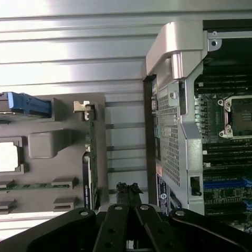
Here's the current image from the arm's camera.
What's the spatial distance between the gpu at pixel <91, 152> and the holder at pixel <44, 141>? 8.1 centimetres
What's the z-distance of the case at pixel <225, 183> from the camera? 37.0 centimetres
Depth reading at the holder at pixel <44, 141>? 22.4 centimetres
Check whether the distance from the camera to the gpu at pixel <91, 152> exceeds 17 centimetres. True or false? true
